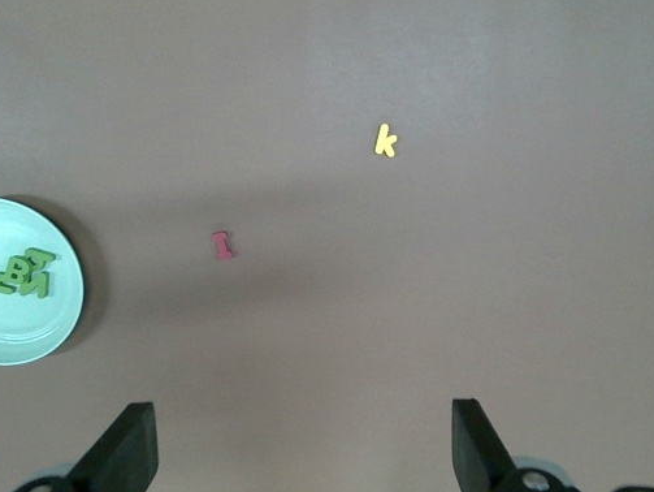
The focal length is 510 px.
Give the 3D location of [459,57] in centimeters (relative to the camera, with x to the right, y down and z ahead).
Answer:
(14.5, -20.6, 53.9)

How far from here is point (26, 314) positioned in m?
0.604

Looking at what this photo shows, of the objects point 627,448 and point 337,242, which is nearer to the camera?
point 337,242

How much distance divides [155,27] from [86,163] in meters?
0.170

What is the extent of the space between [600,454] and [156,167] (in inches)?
25.86

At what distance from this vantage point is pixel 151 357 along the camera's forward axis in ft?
2.048

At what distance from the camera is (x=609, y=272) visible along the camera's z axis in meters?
0.591

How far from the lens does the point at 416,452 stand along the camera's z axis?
649 millimetres

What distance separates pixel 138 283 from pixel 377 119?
33.9 cm

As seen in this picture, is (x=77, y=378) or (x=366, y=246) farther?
(x=77, y=378)

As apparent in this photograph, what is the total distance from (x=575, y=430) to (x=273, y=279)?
16.87 inches

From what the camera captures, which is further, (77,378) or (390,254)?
(77,378)

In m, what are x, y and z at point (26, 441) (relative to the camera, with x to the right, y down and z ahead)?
(-0.381, 0.248, 0.653)

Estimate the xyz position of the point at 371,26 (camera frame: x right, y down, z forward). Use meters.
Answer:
(0.048, -0.238, 0.533)

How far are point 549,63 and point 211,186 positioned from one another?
0.402 m

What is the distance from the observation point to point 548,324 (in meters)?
0.608

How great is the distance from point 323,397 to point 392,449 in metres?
0.114

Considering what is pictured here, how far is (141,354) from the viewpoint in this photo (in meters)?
0.624

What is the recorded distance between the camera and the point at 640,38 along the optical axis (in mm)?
530

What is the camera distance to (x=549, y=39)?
0.533 m

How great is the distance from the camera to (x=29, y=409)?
0.642 m
